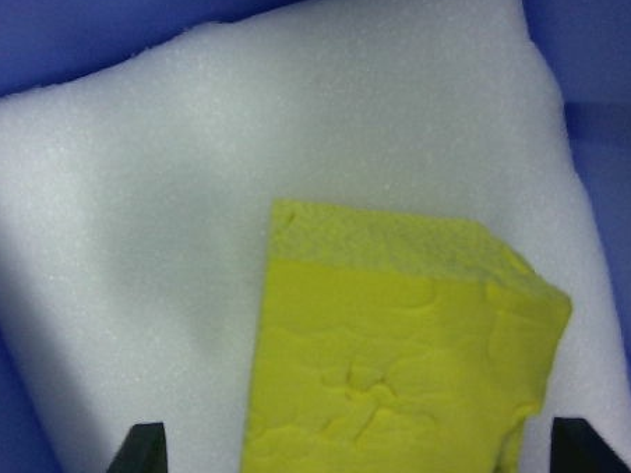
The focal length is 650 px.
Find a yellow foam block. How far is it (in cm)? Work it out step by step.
Position in the image: (409, 334)
Endpoints: (255, 365), (540, 400)
Apparent span = √((540 - 255)² + (400 - 365)²) = 287 px
True span ≈ 5.9 cm
Distance from the camera = focal length · true span / apparent span = 650 · 5.9 / 287 = 13.4 cm
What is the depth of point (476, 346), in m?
0.129
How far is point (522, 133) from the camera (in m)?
0.184
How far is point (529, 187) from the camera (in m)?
0.187
